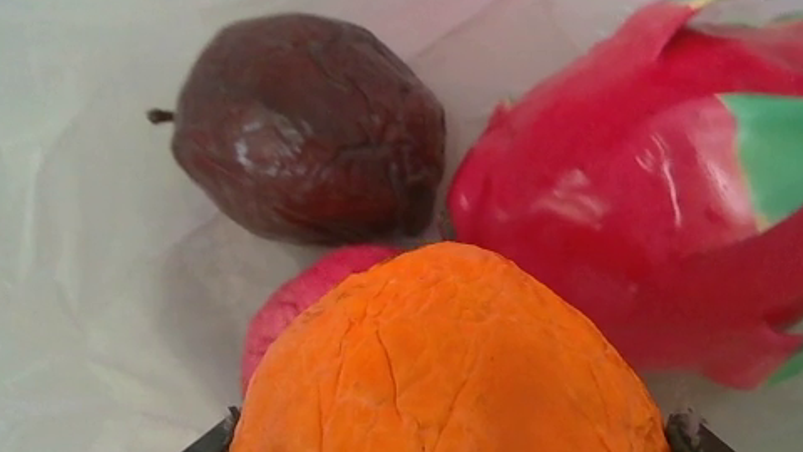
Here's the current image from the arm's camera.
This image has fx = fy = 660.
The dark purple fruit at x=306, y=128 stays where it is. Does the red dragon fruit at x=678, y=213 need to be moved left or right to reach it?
left
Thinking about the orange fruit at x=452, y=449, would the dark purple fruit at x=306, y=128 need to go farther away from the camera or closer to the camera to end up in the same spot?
closer
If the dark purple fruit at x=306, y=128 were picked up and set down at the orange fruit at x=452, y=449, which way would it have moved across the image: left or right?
right
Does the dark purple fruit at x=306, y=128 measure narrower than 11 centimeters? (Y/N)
Y
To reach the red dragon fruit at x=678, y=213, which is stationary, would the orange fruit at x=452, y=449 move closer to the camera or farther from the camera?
farther
